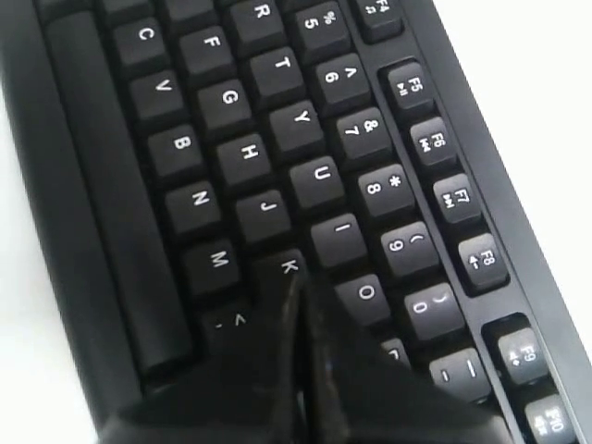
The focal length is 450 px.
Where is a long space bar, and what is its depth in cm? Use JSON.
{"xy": [102, 185], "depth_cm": 14.1}
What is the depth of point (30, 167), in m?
0.147
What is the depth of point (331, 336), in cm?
8.3
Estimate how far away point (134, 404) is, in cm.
13.2
